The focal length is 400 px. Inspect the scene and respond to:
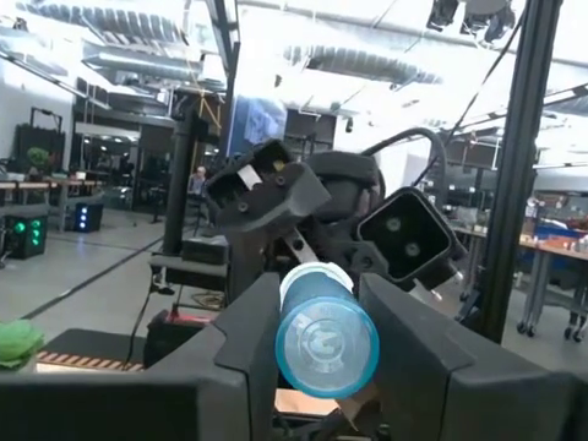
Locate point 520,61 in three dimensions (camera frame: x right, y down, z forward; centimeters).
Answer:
(31.2, -21.9, 55.1)

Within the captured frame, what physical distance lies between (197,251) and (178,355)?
3.350 ft

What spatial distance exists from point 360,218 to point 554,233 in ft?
15.360

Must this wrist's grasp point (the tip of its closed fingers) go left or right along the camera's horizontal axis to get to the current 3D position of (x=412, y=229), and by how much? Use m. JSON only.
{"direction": "right", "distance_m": 0.062}

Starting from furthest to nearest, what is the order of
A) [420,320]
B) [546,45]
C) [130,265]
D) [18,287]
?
[130,265], [18,287], [546,45], [420,320]

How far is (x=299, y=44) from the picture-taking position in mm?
4344

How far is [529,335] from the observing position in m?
4.092

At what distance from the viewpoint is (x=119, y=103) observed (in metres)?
5.614

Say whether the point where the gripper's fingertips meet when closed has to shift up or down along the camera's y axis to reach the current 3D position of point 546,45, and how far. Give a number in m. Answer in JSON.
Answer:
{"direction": "up", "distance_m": 0.256}

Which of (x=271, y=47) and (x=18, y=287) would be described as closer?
(x=18, y=287)

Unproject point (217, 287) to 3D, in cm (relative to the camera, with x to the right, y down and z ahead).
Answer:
(-20.2, 17.6, 104.0)

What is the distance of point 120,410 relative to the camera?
0.035 metres

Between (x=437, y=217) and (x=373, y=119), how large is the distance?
215.78 inches

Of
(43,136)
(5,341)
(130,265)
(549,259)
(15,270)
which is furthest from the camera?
(43,136)

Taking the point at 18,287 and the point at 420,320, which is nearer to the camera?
the point at 420,320

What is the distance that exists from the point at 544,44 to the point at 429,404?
627 mm

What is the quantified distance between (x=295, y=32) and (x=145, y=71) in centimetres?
229.7

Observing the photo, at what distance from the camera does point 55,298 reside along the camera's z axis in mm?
3258

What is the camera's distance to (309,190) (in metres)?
0.208

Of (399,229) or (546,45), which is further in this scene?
(546,45)

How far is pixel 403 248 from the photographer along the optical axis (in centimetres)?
23.9

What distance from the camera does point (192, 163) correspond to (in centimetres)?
111.7

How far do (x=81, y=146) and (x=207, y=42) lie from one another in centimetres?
253.2

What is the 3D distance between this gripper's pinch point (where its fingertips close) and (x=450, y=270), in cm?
15.3

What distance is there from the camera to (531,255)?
4346 millimetres

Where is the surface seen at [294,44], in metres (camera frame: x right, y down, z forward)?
(0.005, -1.928, 4.353)

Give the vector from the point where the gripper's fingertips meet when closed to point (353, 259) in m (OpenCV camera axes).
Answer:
(0.026, 0.002, 0.120)
